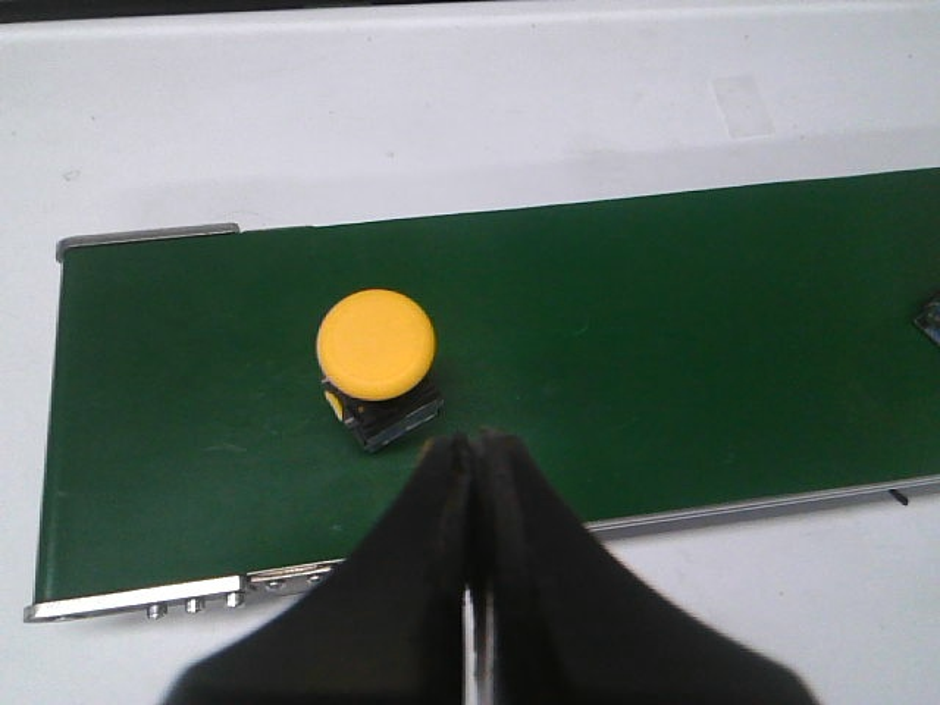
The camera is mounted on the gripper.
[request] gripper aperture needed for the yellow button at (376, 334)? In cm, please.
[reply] About 4.0 cm across.
